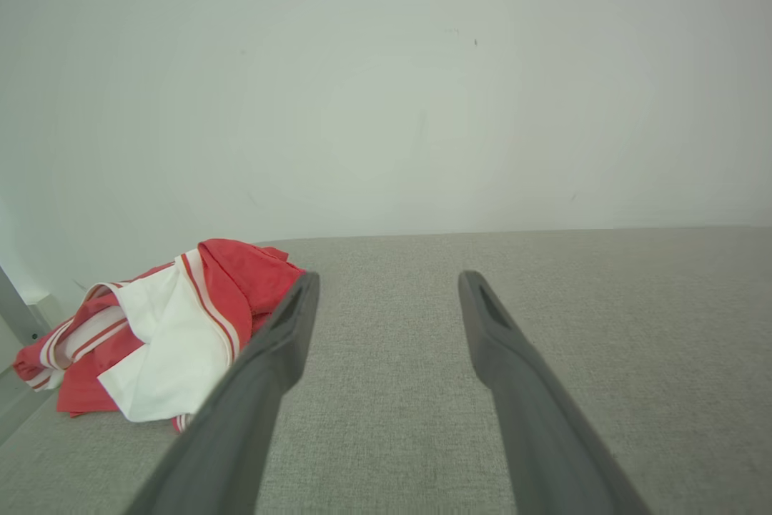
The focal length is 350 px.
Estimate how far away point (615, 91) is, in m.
0.537
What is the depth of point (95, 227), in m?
0.703
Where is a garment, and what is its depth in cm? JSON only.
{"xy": [138, 355], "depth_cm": 24.7}
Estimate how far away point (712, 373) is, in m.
0.234
